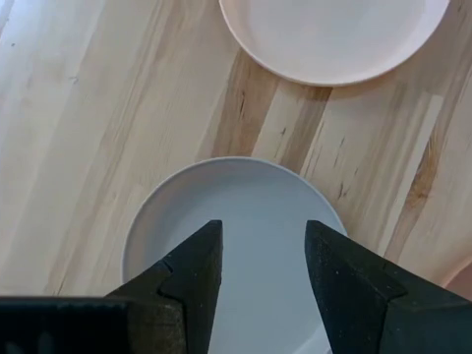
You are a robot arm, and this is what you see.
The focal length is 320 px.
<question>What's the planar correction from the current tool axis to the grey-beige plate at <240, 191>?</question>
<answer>Left: 0.4 in and down: 1.8 in.</answer>
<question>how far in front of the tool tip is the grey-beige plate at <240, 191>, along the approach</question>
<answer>Roughly 6.1 in.</answer>
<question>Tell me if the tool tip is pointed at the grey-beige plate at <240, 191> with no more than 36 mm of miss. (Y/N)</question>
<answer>N</answer>
